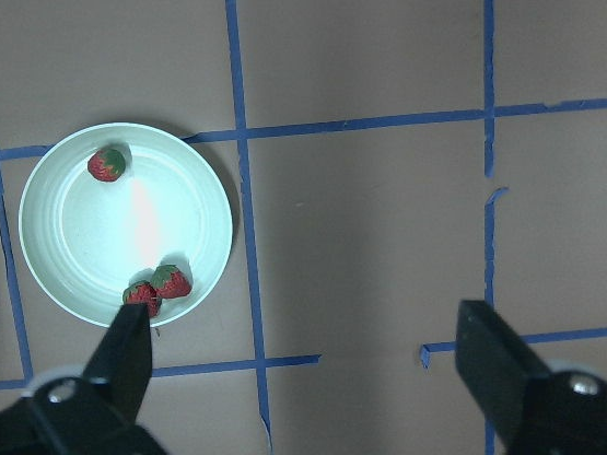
Distance, please: fingertips to the strawberry seen at (167, 280). Roughly is fine. 34 cm
